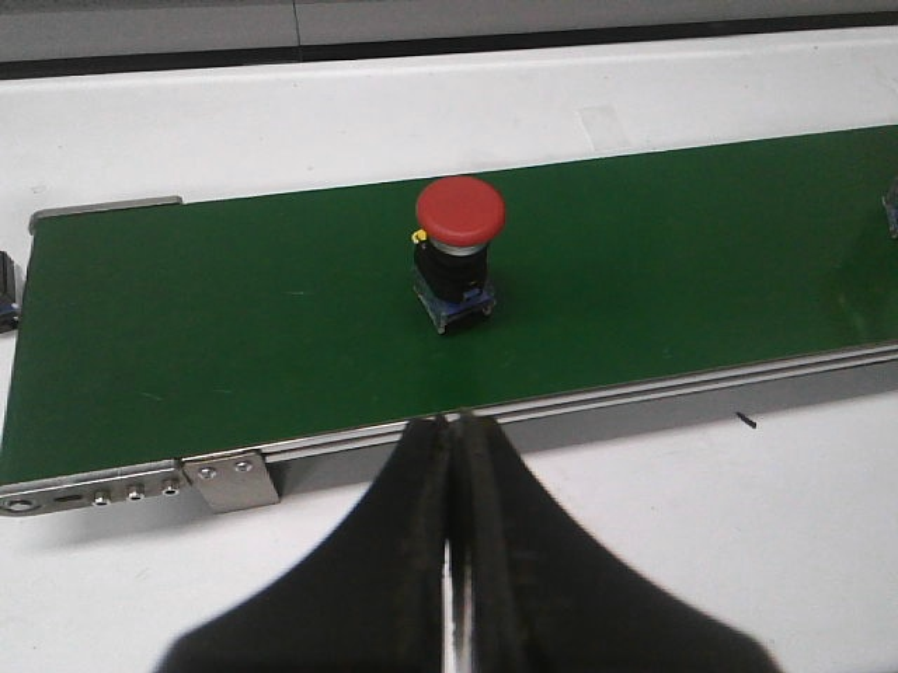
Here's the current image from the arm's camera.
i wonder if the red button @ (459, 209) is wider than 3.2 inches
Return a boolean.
false

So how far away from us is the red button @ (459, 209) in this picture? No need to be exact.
11 inches

